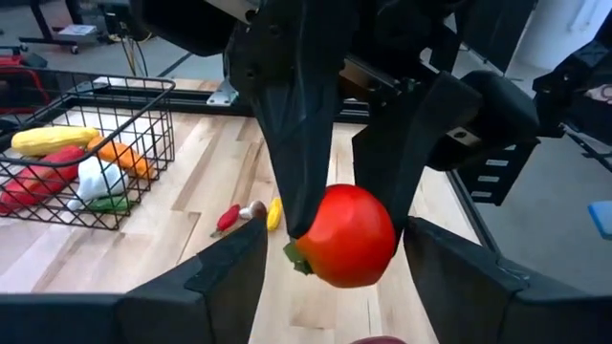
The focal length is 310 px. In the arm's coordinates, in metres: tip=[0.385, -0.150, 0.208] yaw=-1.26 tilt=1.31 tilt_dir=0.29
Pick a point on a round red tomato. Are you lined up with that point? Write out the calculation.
Round red tomato: pixel (345, 247)
Going straight down, the gripper lands at: (337, 228)
Error right in the picture ~ 0.001 m
Error up in the picture ~ -0.018 m
Picture right, in the arm's axes = (cos(yaw), sin(yaw)) = (cos(-1.26), sin(-1.26)) = (0.306, -0.952)
Picture up, in the arm's axes = (-sin(yaw), cos(yaw)) = (0.952, 0.306)
Move = error right * picture right + error up * picture up = 0.001 * (0.306, -0.952) + (-0.018) * (0.952, 0.306) = (-0.017, -0.006) m
New position = tip + move = (0.385, -0.150) + (-0.017, -0.006) = (0.368, -0.156) m
Length of the move = sqrt((-0.017)**2 + (-0.006)**2) = 0.018 m
Lined up (within 0.02 m)? 0.018 < 0.02, so yes
